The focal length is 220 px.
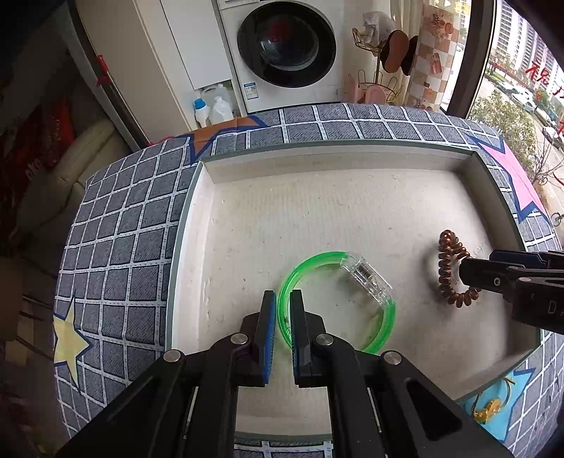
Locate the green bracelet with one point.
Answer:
[339,300]

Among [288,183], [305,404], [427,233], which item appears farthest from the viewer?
[288,183]

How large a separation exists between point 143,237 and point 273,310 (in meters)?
0.175

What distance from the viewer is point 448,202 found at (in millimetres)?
166

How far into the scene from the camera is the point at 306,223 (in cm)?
17.4

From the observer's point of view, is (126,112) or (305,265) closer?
(305,265)

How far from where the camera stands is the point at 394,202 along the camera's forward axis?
0.173m

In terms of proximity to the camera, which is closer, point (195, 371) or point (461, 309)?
point (195, 371)

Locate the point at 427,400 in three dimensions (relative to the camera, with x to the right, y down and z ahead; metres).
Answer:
(0.043, 0.048, 0.042)

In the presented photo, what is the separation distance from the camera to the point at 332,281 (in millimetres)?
149

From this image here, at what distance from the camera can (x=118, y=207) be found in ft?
0.727

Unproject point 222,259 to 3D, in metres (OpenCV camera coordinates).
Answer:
(-0.050, 0.015, 0.169)

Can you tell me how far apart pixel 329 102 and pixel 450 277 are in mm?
1346

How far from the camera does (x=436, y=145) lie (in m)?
0.162

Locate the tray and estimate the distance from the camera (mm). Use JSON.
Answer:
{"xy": [190, 226], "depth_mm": 160}

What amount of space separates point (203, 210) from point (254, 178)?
58mm

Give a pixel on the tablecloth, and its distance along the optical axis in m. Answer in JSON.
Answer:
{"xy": [116, 226], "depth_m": 0.208}

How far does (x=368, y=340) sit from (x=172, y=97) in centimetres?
107.4

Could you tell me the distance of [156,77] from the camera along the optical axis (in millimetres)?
597

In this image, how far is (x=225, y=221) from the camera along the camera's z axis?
0.185 metres
